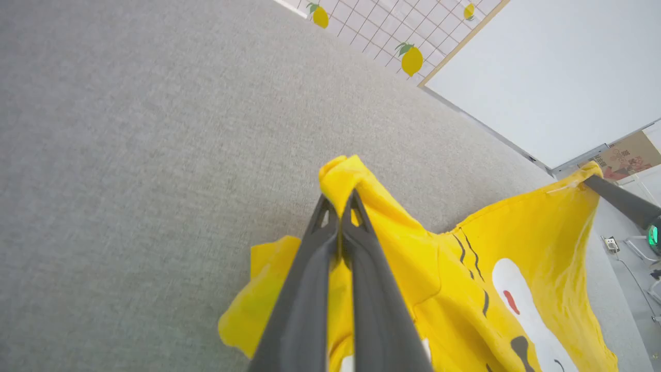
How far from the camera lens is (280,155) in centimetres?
19.3

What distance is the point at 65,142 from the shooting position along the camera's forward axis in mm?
134

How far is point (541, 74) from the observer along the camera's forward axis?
101.8 cm

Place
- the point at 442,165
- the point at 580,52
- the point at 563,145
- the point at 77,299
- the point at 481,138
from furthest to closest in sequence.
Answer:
the point at 563,145, the point at 580,52, the point at 481,138, the point at 442,165, the point at 77,299

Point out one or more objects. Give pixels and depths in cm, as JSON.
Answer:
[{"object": "white board", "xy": [542, 73], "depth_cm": 101.4}]

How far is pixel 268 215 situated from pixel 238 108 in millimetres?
89

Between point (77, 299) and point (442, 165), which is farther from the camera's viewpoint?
point (442, 165)

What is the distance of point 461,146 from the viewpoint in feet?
1.159

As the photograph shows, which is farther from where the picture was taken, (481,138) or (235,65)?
(481,138)

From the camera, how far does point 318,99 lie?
24.4 cm

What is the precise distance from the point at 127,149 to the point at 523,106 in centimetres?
147.3

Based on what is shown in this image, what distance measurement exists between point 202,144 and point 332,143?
0.104 metres

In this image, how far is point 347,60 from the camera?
321 mm

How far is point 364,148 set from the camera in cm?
24.1

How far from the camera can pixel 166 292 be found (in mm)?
128

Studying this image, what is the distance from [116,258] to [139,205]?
0.029 m

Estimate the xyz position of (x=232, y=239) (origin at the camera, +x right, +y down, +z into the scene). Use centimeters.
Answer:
(-5.9, 3.8, 15.2)

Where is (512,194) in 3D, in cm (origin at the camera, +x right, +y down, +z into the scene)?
(26.5, 2.6, 36.1)
